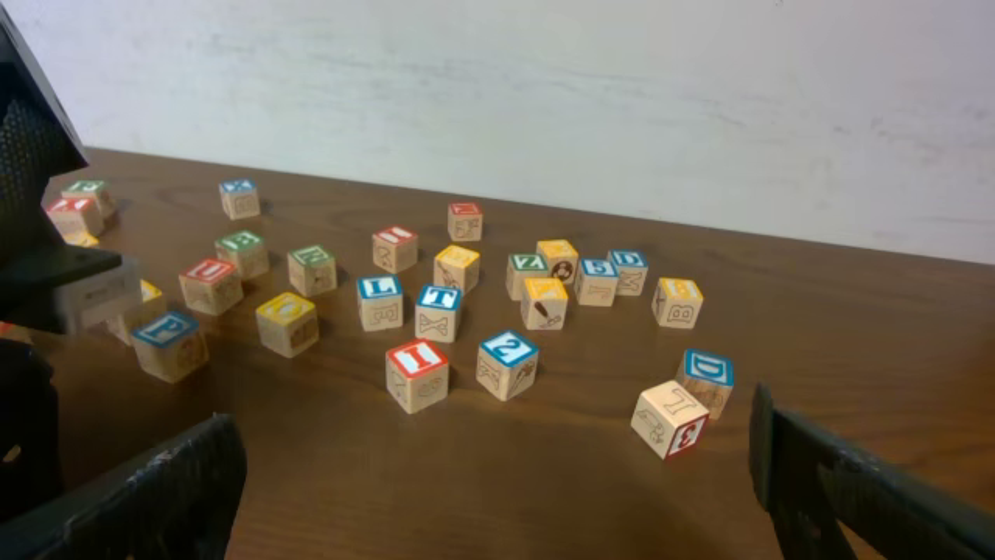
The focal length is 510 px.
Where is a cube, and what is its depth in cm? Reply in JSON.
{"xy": [672, 414], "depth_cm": 29.7}
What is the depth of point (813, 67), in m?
0.51
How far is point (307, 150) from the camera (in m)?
0.62
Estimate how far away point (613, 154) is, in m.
0.58
